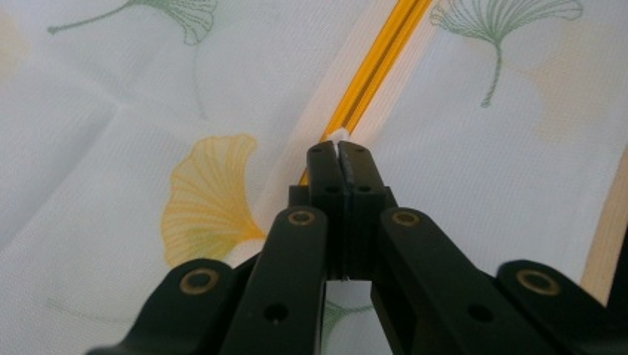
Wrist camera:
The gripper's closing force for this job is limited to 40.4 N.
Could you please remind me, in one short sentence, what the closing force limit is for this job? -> The closing force limit is 40.4 N.
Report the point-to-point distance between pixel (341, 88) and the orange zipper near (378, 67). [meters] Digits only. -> 0.018
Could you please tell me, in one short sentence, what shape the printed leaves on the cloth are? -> The printed leaves are fan-shaped with thin stems.
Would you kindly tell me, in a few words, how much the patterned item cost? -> Can't tell from the photo.
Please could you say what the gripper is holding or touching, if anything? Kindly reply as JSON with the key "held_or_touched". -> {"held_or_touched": "a small whitish piece at the zipper"}
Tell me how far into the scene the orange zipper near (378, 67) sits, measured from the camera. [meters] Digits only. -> 0.125
